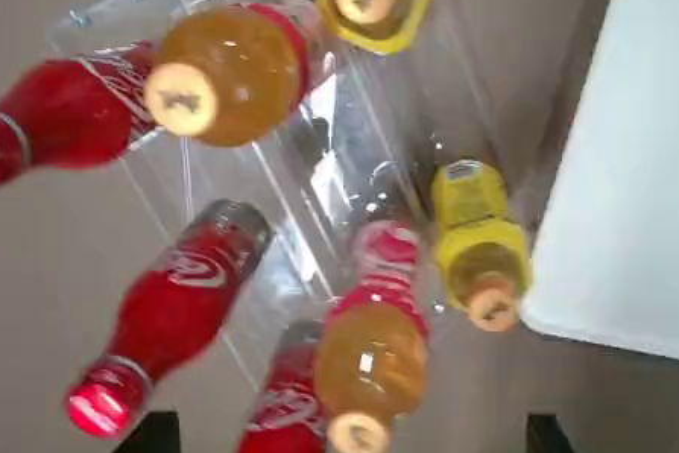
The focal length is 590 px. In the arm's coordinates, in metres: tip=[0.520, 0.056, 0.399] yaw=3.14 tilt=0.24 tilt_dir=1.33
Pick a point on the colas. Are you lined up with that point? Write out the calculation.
Colas: pixel (158, 321)
Spot straight below the gripper: (411, 132)
Gap right in the image ≈ -0.112 m
Gap up in the image ≈ -0.038 m
Image right, in the arm's axes = (cos(yaw), sin(yaw)) = (cos(3.14), sin(3.14)) = (-1.000, 0.002)
Image up, in the arm's axes = (-sin(yaw), cos(yaw)) = (-0.002, -1.000)
Move = gap right × image right + gap up × image up = -0.112 × (-1.000, 0.002) + (-0.038) × (-0.002, -1.000) = (0.112, 0.038) m
Target = tip + move = (0.520, 0.056) + (0.112, 0.038) = (0.632, 0.094) m
Length of the move = √(0.112² + 0.038²) = 0.118 m
Lined up (within 0.02 m)? 0.118 ≥ 0.02, so no
